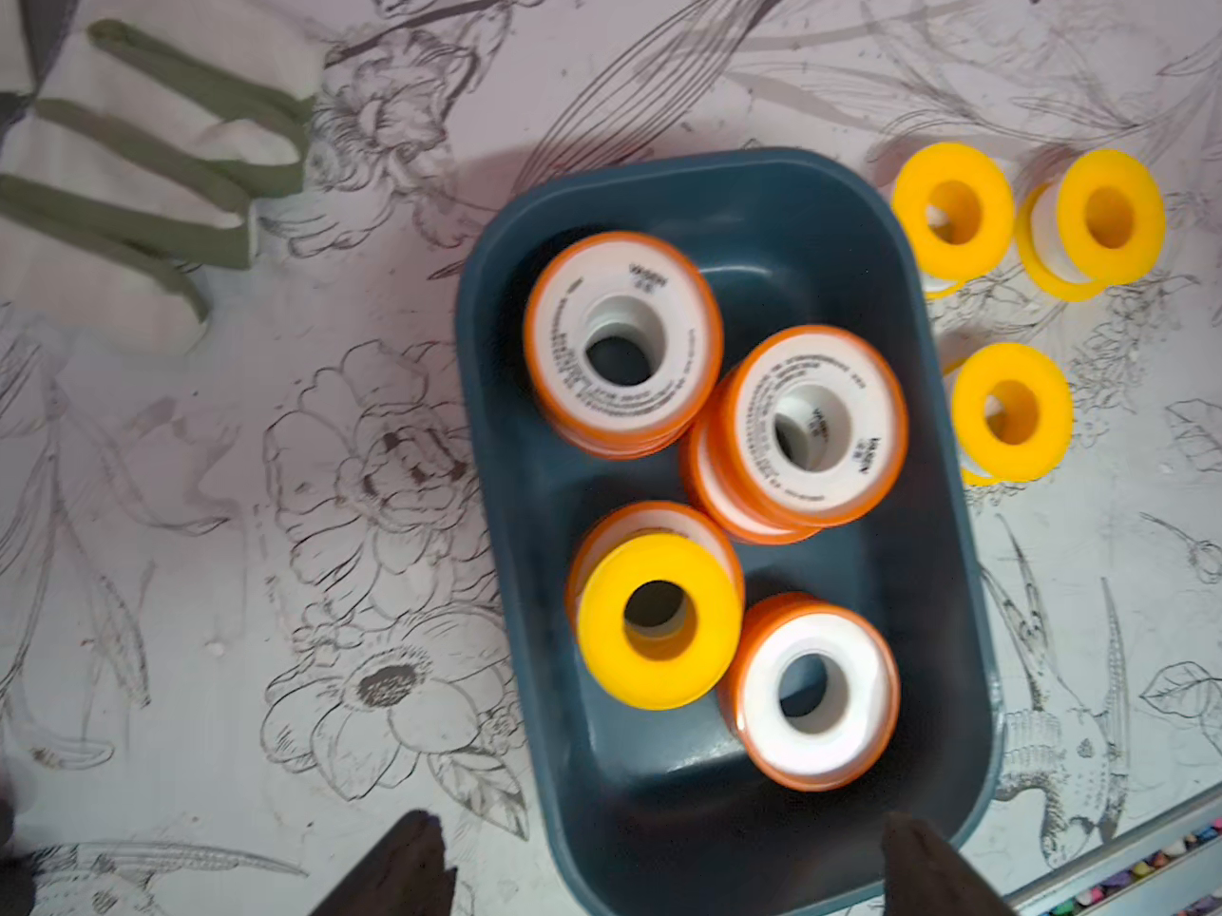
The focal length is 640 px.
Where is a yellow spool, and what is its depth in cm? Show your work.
Location: (652, 668)
Opposite edges: (598, 682), (717, 562)
Span in the image = √((717 - 598)² + (682 - 562)²) = 169 px
Actual span ≈ 5.8 cm
Depth = focal length · actual span / span in the image = 640 · 5.8 / 169 = 22.0 cm
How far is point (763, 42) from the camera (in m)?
0.299
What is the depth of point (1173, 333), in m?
0.324
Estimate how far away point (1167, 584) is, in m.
0.317
